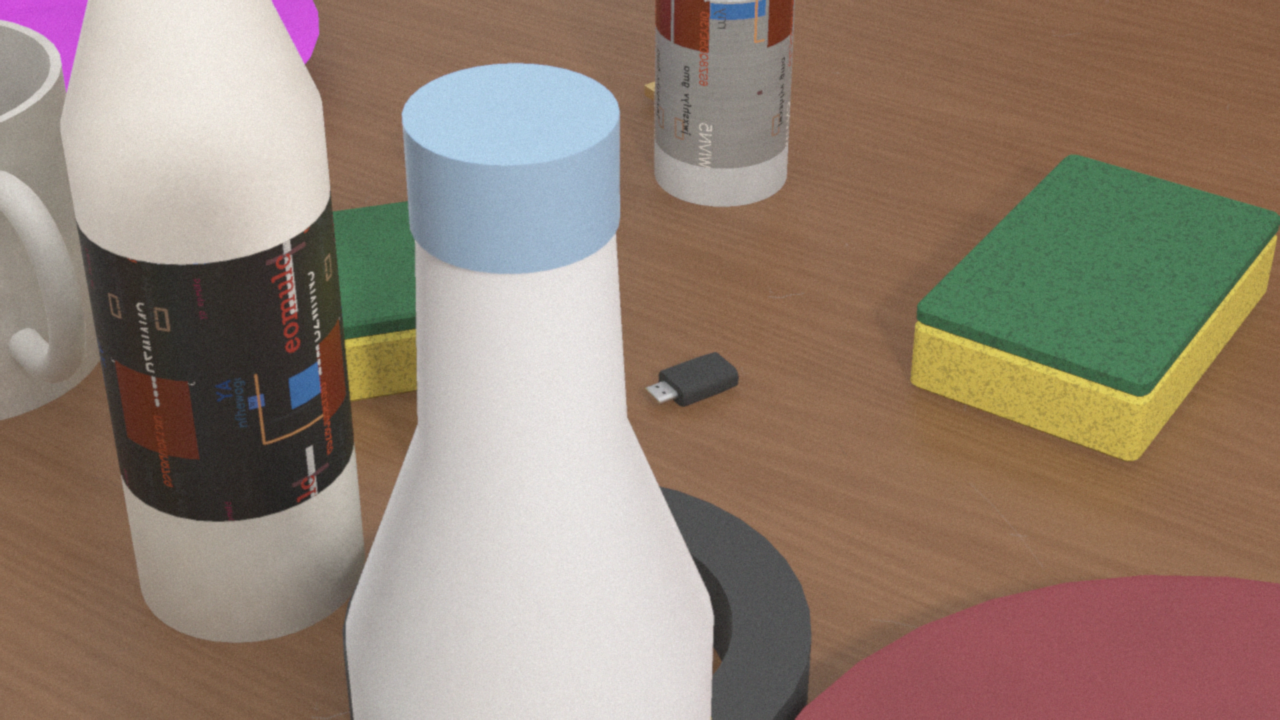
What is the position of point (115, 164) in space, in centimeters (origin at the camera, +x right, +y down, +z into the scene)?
(-11.6, -4.3, 46.5)

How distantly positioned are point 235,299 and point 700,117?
25.9cm

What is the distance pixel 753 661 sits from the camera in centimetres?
50.1

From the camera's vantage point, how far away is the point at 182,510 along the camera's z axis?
0.518m

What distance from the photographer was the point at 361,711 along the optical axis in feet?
1.102

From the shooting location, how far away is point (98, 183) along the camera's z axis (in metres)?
0.471

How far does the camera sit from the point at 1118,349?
0.600 metres

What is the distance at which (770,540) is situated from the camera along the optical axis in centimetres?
57.6

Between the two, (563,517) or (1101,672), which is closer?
(563,517)

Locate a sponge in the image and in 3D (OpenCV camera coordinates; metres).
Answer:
(1095, 304), at (0.135, -0.016, 0.619)

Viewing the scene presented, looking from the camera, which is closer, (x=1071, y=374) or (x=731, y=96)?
(x=1071, y=374)

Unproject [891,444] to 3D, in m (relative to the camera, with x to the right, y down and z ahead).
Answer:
(0.073, 0.025, 0.612)

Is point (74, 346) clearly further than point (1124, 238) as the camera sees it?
No

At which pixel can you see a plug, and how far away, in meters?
(694, 380), 0.626 meters

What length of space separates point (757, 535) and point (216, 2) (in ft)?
0.631

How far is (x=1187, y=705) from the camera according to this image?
0.508 metres

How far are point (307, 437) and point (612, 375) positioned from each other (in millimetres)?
224

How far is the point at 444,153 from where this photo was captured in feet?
0.919

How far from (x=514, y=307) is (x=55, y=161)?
34.9 centimetres
